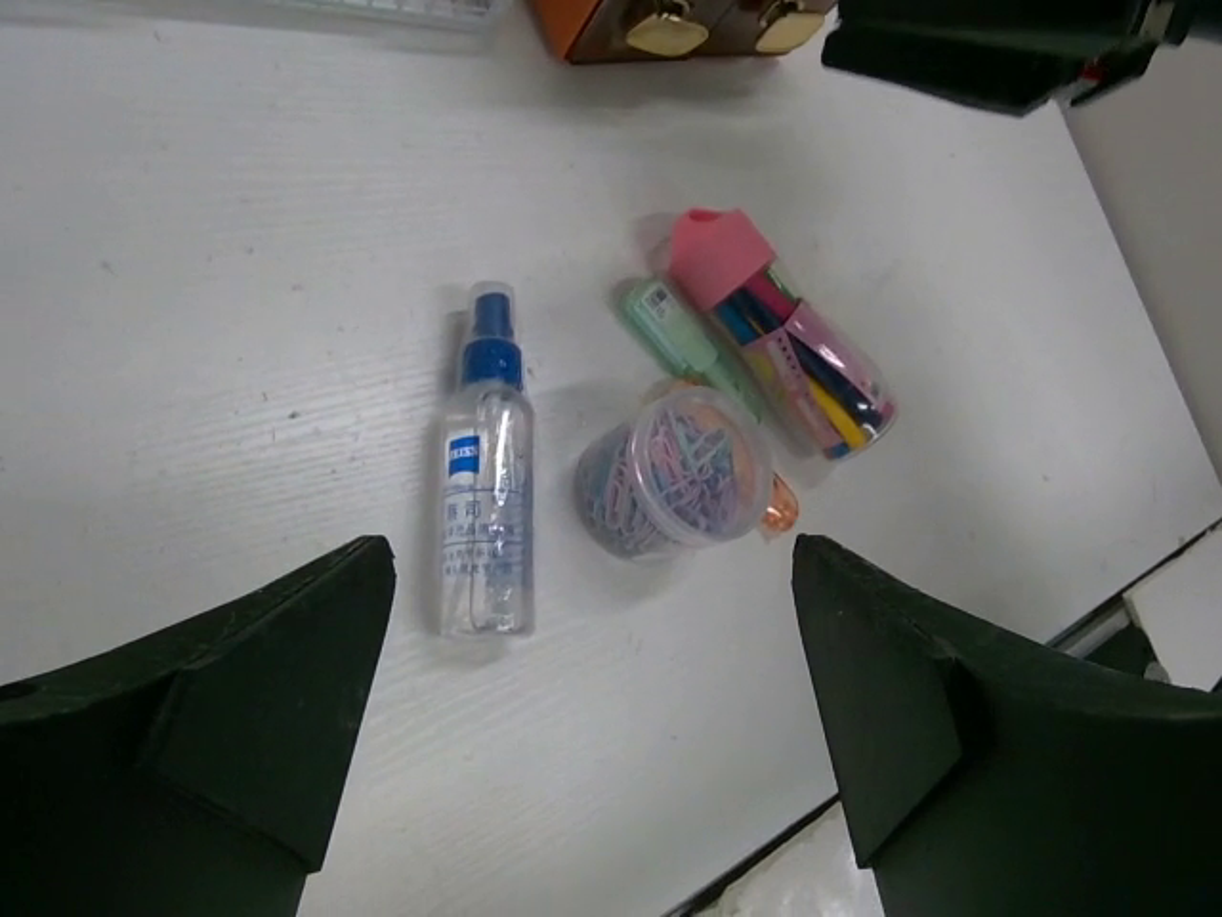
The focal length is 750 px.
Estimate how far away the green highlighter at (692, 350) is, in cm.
34.7
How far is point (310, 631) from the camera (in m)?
0.113
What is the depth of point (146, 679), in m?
0.079
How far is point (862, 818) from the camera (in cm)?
10.9
